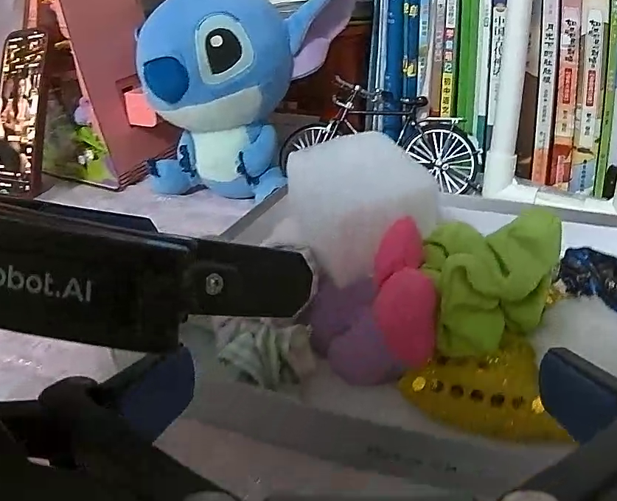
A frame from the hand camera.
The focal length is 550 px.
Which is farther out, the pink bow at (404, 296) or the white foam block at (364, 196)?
white foam block
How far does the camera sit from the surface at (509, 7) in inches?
14.6
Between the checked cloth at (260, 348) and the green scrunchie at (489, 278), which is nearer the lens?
green scrunchie
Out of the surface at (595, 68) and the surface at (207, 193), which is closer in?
surface at (595, 68)
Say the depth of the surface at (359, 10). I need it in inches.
17.6
